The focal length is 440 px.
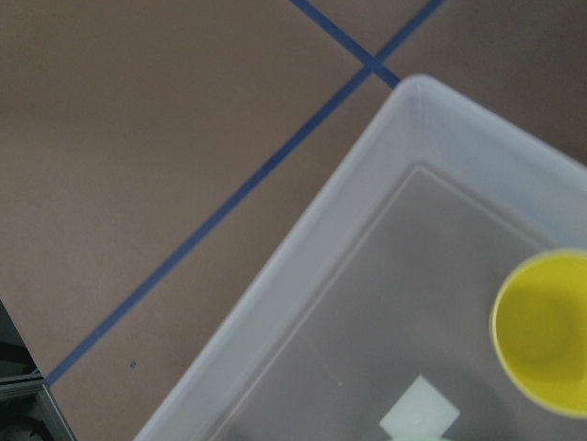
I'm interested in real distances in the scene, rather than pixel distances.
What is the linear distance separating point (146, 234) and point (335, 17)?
0.833 ft

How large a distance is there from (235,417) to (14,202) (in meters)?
0.31

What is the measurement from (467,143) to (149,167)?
274 millimetres

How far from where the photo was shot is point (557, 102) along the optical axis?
12.85 inches

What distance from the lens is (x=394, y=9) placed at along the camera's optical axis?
375 millimetres

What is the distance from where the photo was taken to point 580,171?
0.710 feet

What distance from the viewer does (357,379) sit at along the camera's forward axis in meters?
0.32

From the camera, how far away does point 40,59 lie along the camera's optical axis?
0.47m

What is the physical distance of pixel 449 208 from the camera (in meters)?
0.33

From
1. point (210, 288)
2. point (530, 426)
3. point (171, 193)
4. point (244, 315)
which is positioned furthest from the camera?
point (171, 193)

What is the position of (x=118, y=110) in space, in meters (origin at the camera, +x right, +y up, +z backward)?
(-0.170, 0.107, -0.427)

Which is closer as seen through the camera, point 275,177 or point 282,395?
point 282,395

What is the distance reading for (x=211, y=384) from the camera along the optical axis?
0.29m

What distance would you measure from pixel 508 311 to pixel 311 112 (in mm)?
217

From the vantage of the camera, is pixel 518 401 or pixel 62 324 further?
pixel 62 324

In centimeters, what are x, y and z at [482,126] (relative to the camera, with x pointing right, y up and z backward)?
(10.3, 5.1, -24.0)

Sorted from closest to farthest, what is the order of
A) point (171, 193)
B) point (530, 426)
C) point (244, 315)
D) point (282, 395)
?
point (244, 315), point (530, 426), point (282, 395), point (171, 193)

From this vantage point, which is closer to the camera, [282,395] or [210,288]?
[282,395]

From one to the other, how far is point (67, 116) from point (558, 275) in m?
0.45

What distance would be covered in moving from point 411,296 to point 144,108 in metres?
0.30

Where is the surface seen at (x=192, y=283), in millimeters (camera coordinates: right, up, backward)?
(-85, -53, -370)

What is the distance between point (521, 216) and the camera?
0.31m

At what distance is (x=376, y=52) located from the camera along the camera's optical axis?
37.1cm
